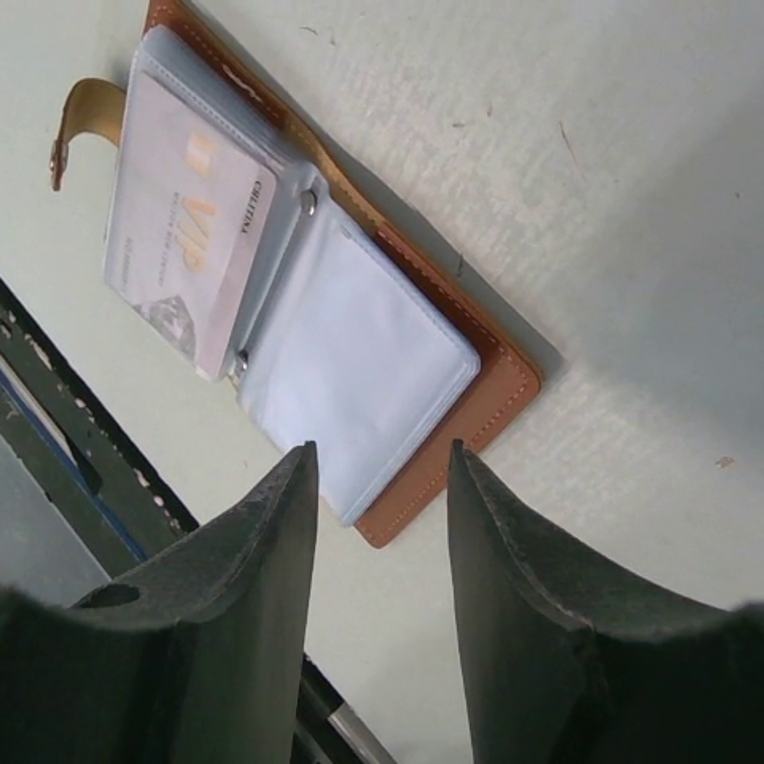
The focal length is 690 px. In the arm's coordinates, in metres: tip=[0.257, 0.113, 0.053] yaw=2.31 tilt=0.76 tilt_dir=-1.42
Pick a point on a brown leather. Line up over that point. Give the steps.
Brown leather: pixel (506, 385)
Spot straight below the gripper: (460, 401)
Error right in the image ≈ 0.008 m
Error up in the image ≈ 0.005 m
Image right, in the arm's axes = (cos(yaw), sin(yaw)) = (cos(2.31), sin(2.31)) = (-0.674, 0.739)
Image up, in the arm's axes = (-sin(yaw), cos(yaw)) = (-0.739, -0.674)
Move = error right · image right + error up · image up = 0.008 · (-0.674, 0.739) + 0.005 · (-0.739, -0.674) = (-0.009, 0.003) m
Target = tip + move = (0.257, 0.113) + (-0.009, 0.003) = (0.248, 0.116) m
Length of the move = √((-0.009)² + 0.003²) = 0.009 m
Already lined up (within 0.02 m)? 0.009 < 0.02, so yes
